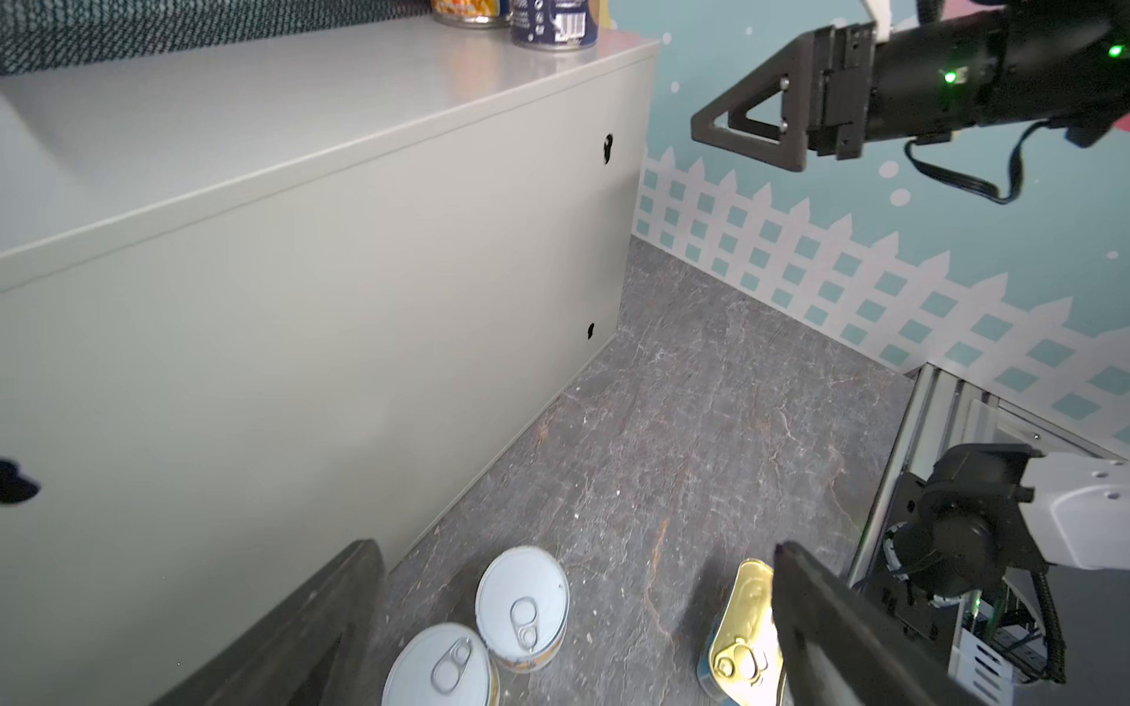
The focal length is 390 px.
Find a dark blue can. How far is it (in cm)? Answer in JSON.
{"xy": [555, 25], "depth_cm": 29.7}
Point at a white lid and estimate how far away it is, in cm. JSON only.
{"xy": [425, 672], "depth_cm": 28.5}
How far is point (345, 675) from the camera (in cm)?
8.2
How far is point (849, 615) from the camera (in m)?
0.07
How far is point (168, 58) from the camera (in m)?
0.25
